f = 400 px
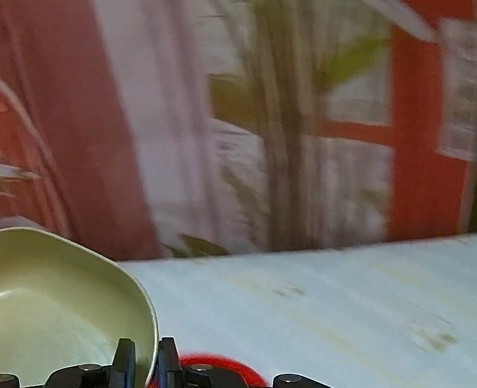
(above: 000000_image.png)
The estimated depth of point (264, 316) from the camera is 35.5 cm.
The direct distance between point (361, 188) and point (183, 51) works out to 23.9 cm.
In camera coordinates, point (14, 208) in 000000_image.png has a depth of 51.1 cm.
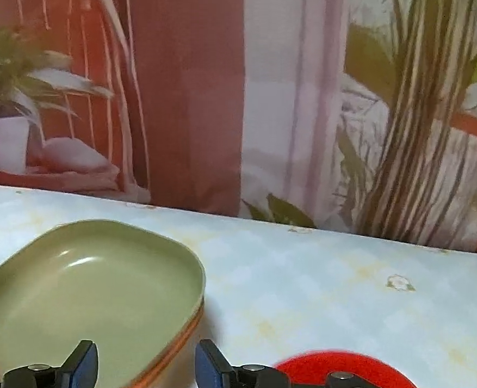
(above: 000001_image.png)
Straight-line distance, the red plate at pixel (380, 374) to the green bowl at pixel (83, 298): 20.9 cm.
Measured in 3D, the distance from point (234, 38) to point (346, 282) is 23.7 cm.
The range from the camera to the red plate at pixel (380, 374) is 20.2 cm.
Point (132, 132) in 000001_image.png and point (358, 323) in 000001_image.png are 31.2 cm apart.
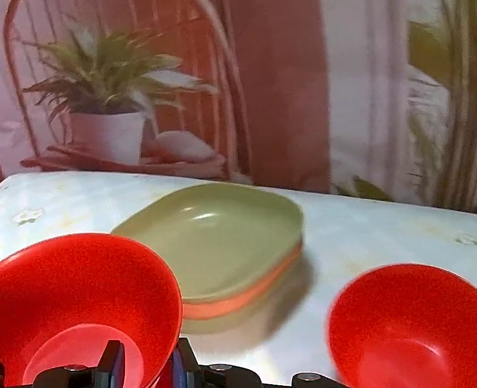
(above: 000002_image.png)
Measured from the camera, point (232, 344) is 27.7 cm away.
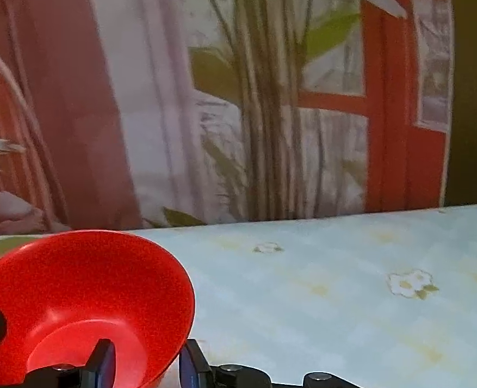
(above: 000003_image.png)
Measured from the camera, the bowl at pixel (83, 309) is 19.5 cm away.
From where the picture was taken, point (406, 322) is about 28.4 cm away.
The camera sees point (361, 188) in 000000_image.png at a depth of 44.6 cm.
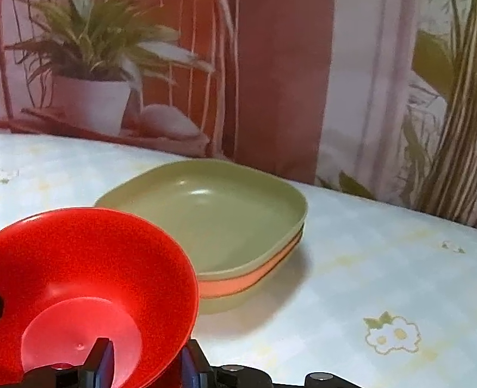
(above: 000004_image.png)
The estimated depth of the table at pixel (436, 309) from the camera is 29.6 cm.
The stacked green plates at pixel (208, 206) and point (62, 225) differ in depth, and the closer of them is point (62, 225).
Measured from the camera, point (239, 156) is 55.8 cm away.
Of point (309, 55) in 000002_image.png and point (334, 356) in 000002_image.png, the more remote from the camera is point (309, 55) in 000002_image.png.
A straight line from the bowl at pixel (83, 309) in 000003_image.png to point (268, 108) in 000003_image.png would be 32.0 cm long.
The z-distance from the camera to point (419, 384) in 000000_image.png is 27.1 cm.
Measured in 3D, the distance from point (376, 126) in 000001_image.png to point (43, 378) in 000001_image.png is 36.9 cm.
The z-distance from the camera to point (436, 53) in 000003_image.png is 40.2 cm.
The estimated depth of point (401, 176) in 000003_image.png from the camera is 46.4 cm.
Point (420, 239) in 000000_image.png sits 46.2 cm from the camera.
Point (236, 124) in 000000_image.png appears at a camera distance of 43.1 cm.
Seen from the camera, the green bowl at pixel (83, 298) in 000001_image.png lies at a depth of 27.4 cm.
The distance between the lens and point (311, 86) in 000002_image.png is 47.2 cm.
